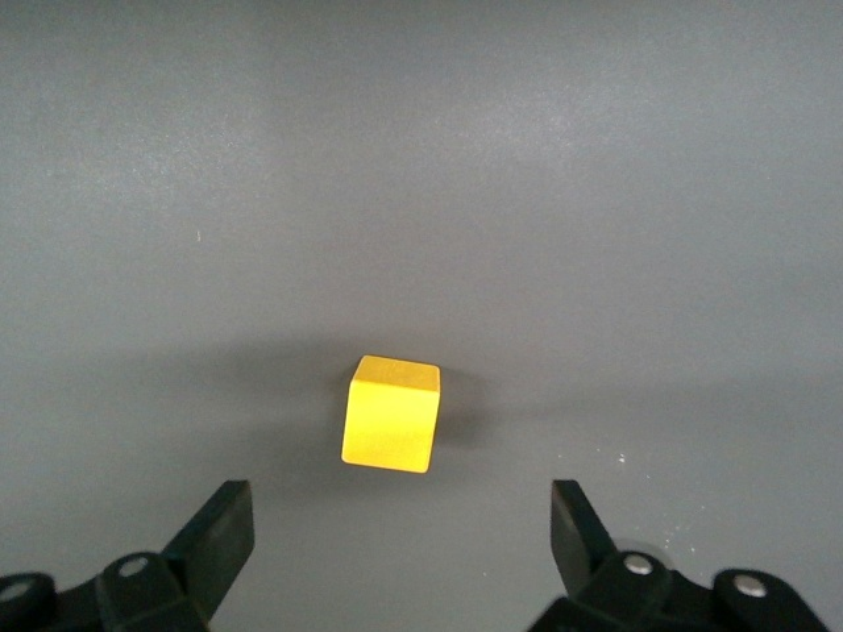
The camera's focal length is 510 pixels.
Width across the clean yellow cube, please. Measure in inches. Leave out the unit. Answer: 1.9
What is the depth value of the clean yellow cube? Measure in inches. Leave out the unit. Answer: 10.9
